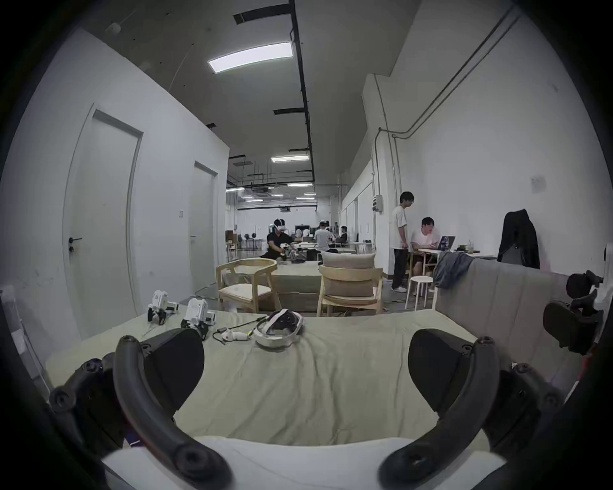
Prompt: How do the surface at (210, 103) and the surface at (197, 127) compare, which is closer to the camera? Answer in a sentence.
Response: In the depth comparison of the surface at (210, 103) and the surface at (197, 127), the closer one is the surface at (197, 127).

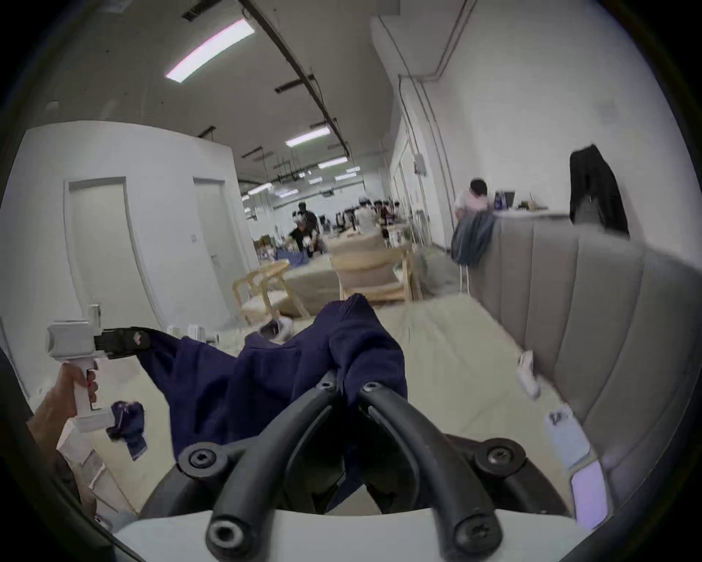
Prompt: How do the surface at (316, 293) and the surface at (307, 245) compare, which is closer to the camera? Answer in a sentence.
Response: In the depth comparison of the surface at (316, 293) and the surface at (307, 245), the closer one is the surface at (316, 293).

